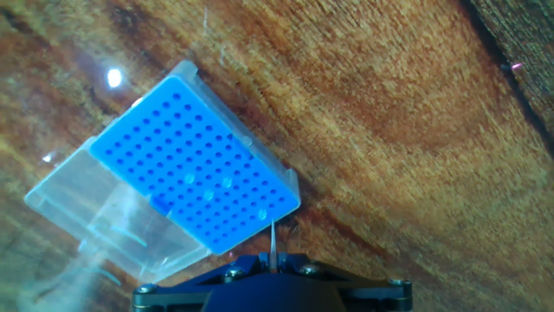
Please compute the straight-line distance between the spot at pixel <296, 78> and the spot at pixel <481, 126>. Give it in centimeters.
They're about 14 centimeters apart.
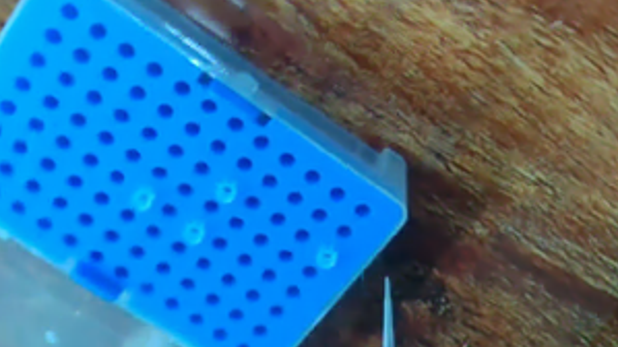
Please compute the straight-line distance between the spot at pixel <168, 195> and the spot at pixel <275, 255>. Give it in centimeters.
They're about 4 centimeters apart.
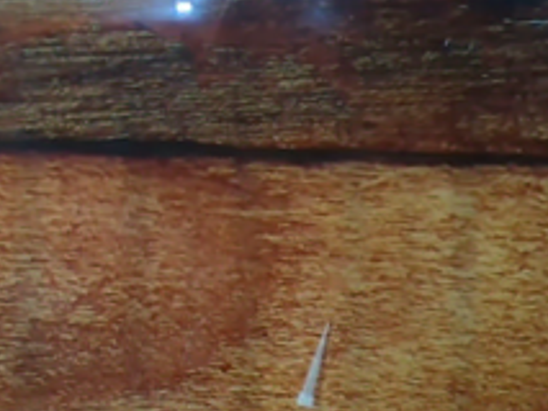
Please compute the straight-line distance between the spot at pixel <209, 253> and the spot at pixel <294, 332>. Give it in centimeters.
They're about 4 centimeters apart.
